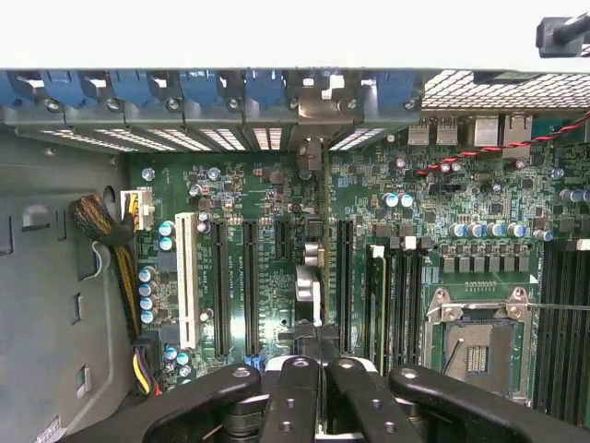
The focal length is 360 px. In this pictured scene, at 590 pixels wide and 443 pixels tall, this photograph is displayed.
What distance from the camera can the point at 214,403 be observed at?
9.3 cm

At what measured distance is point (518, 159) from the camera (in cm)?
22.9

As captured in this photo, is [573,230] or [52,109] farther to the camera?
[573,230]

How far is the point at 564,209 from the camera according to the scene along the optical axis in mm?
245

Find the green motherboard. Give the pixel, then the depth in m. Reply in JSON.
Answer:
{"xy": [434, 194], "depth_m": 0.240}

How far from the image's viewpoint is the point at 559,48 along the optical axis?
3.40 inches

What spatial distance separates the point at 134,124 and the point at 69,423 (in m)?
0.147

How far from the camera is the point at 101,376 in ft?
0.667

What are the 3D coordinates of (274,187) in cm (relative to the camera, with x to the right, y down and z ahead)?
(-1.3, -2.5, 23.5)

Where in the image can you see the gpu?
(309,277)

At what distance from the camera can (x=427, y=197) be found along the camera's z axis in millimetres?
240

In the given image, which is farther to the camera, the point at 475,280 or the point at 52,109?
the point at 475,280

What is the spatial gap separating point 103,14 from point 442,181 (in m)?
0.213

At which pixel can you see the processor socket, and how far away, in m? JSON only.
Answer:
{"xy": [479, 338], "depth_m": 0.249}

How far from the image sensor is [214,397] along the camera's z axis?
93 millimetres

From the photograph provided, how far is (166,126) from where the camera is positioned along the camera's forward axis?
0.432 feet

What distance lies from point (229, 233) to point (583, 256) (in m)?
0.242

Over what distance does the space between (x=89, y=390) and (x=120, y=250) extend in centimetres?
7.6

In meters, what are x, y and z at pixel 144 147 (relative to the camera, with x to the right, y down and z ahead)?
(-0.080, -0.042, 0.194)
